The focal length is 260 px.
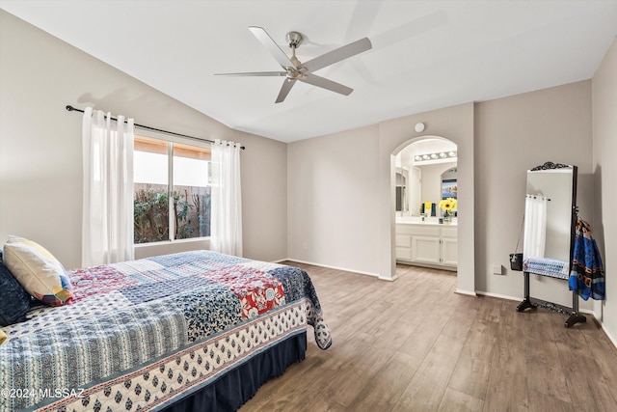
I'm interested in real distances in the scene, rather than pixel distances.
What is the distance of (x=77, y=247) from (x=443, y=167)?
6083 millimetres

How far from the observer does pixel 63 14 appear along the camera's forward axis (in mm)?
2408

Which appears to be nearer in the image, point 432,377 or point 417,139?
point 432,377

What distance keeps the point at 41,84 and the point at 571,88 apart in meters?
5.65

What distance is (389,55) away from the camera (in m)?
2.45

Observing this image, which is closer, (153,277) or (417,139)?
(153,277)

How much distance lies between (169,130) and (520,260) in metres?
4.77

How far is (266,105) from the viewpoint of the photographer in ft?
12.0

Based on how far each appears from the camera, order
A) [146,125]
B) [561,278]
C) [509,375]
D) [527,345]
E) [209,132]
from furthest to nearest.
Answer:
[209,132] → [146,125] → [561,278] → [527,345] → [509,375]

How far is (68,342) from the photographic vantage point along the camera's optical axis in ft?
3.56

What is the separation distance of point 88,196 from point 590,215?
5.44 meters

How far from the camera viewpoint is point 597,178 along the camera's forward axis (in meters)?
2.63

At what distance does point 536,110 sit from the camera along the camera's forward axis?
3049 millimetres

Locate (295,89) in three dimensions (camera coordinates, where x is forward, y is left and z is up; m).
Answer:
(3.15, 0.16, 1.41)

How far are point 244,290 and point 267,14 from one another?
82.8 inches

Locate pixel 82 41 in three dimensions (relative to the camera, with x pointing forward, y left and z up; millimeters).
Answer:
(2750, 2379, 1735)

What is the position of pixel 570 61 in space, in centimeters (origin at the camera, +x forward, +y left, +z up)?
(245, -246, 136)

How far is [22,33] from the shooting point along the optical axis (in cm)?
261

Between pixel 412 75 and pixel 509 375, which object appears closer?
pixel 509 375

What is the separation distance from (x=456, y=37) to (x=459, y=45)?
136 millimetres

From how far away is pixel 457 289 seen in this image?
3.48 m

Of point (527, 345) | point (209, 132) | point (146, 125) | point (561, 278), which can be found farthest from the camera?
point (209, 132)

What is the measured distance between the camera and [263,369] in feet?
5.81
